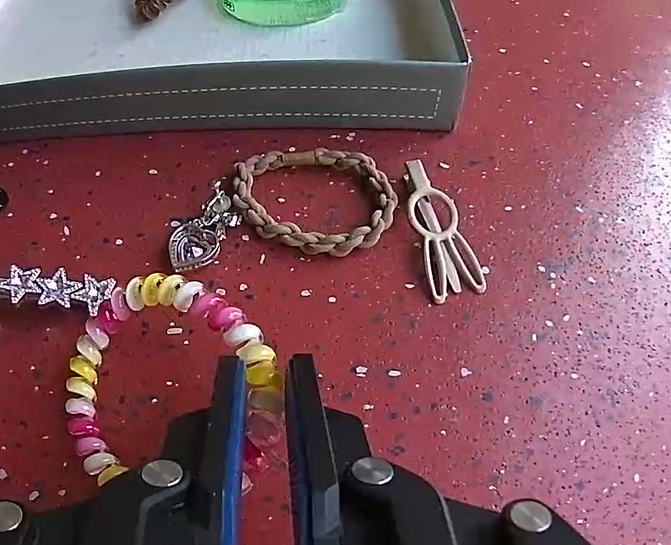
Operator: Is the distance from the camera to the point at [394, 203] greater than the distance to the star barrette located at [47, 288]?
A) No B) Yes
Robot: B)
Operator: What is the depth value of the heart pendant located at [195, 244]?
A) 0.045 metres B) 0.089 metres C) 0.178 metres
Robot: C)
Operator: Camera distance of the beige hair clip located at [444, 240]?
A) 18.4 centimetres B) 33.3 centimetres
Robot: A)
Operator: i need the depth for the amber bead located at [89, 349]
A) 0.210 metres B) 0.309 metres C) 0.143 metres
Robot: C)
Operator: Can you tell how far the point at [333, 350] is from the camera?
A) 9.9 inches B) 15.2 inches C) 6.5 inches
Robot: C)
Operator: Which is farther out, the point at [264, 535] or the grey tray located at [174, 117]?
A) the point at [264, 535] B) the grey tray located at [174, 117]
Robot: B)
